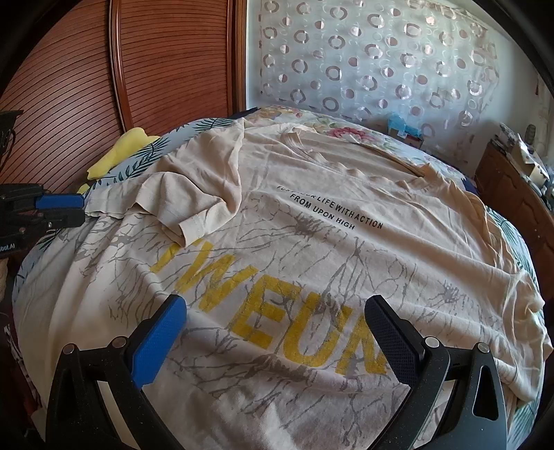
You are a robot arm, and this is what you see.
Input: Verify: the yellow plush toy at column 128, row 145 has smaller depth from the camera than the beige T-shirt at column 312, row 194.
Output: nope
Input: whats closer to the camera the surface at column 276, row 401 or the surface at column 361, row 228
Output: the surface at column 276, row 401
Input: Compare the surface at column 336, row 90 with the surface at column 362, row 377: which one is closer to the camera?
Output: the surface at column 362, row 377
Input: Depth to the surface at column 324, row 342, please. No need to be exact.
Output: 11 cm
